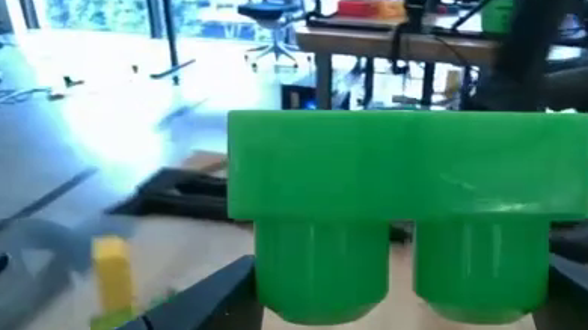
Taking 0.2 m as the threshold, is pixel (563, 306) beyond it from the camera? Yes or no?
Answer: no
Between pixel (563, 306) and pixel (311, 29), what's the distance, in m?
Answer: 1.81
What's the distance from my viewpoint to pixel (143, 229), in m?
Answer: 0.55
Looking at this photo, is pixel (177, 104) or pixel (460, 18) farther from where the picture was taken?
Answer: pixel (177, 104)
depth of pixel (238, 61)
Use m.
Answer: 4.94
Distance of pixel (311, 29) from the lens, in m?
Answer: 1.82
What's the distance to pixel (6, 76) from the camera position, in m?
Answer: 4.25
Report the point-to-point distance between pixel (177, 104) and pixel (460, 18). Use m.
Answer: 2.57
